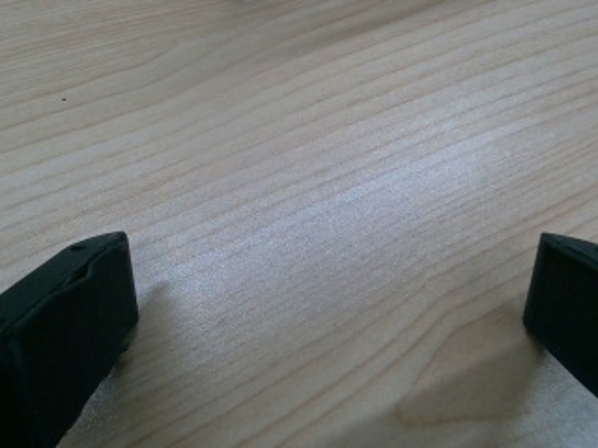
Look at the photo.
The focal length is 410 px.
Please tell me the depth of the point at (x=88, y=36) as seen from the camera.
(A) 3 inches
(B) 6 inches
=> (B)
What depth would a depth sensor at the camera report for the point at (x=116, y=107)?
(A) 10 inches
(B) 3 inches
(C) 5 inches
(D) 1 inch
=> (C)
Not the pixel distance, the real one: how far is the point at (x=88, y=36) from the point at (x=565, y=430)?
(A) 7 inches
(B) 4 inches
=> (A)
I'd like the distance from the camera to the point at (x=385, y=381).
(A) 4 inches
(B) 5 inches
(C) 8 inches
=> (A)
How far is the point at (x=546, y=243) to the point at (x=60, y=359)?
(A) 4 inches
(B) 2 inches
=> (A)
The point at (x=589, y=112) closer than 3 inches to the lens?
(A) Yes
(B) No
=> (B)
